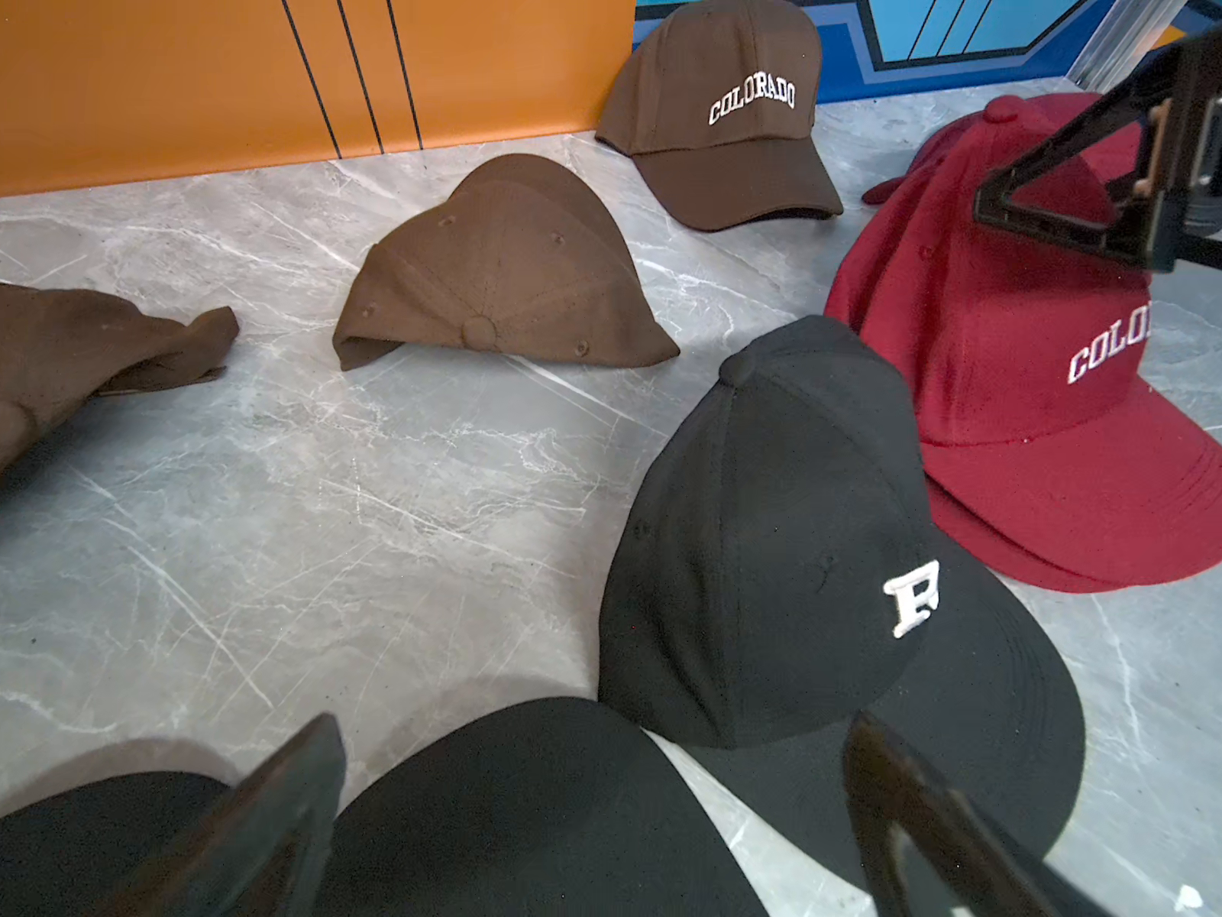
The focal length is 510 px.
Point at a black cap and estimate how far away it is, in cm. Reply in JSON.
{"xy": [795, 606], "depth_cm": 19.4}
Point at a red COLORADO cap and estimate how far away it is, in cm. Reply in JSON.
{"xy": [1085, 488], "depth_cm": 26.1}
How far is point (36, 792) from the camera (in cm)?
21.2
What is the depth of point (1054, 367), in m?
0.253
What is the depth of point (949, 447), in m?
0.278
